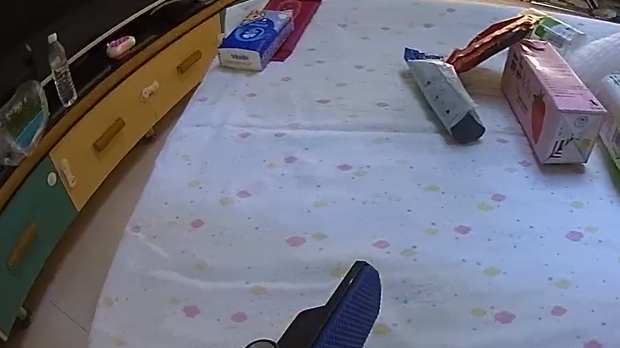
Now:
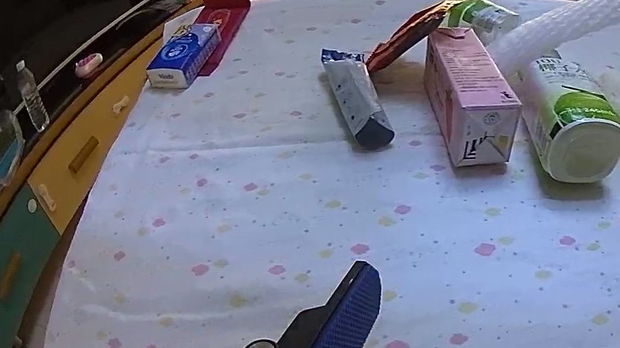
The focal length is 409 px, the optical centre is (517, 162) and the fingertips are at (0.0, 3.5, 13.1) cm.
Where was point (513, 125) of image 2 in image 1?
[596, 130]
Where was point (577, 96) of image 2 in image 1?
out of view
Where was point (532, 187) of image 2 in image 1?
[607, 186]
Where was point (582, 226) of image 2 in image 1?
out of view
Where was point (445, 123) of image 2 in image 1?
[531, 124]
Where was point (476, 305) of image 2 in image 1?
[571, 282]
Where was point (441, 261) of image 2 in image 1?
[538, 244]
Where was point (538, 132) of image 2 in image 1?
[616, 138]
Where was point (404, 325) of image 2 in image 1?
[509, 297]
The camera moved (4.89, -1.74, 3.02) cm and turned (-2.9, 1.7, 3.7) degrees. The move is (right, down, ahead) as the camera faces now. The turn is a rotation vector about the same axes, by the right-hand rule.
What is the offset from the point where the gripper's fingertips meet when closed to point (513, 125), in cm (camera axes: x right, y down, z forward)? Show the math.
Match in image 1: (596, 130)
Lens distortion: small
Without the rotation = (596, 130) rotated by (2.9, -1.7, -3.7) degrees = (581, 105)
Disparity in x = 581 - 513 = 68 px
Pixels from centre = 581 - 517 = 64 px
Depth = (focal length * move right - pixels from centre * move ahead) / disparity = (409 * 4.89 - 64 * 3.02) / 68 = (2000.01 - 193.28) / 68 = 1806.73 / 68 = 26.6 cm
Right of the camera = (x - centre x) * depth / focal length = (513 - 517) * 26.6 / 409 = -0.3 cm
Down from the camera = (y - centre y) * depth / focal length = (125 - 162) * 26.6 / 409 = -2.4 cm
From the fingertips = (right, down, depth) - fingertips = (-0.3, -2.4, 26.6) - (0.0, 3.5, 13.1) = (-0.3, -5.9, 13.5) cm
Is that point where the fingertips would close? no
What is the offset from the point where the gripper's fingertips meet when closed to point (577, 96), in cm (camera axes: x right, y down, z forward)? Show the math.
Match in image 1: out of view, so can't triangulate
Estimated depth ≈ 26.2 cm
Right of the camera = (x - centre x) * depth / focal length = (577 - 517) * 26.2 / 409 = 3.8 cm
Down from the camera = (y - centre y) * depth / focal length = (96 - 162) * 26.2 / 409 = -4.2 cm
From the fingertips = (right, down, depth) - fingertips = (3.8, -4.2, 26.2) - (0.0, 3.5, 13.1) = (3.8, -7.7, 13.1) cm
Is that point where the fingertips would close? no
